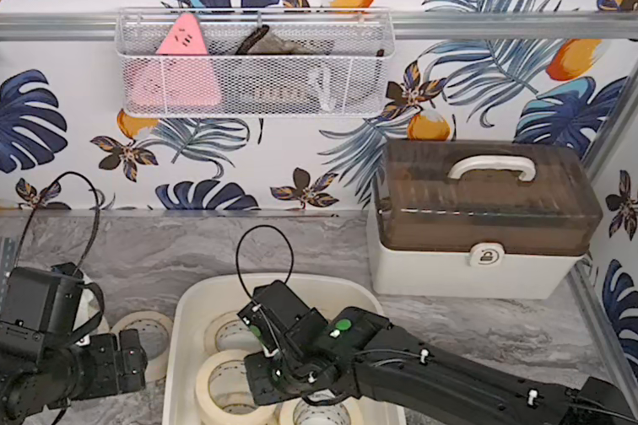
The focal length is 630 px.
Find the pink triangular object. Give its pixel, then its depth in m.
(181, 75), 0.886 m
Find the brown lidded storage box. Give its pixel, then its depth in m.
(484, 218), 0.937 m
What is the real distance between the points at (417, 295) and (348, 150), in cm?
29.1
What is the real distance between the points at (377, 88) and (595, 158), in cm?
48.0
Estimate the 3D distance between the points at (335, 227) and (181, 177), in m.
0.31
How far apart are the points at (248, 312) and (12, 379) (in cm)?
27.9
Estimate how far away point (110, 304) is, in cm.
110.4
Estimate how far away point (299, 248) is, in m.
1.18
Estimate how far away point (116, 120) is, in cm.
110.3
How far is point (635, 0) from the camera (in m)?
0.94
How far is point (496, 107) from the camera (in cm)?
107.8
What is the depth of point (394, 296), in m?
1.10
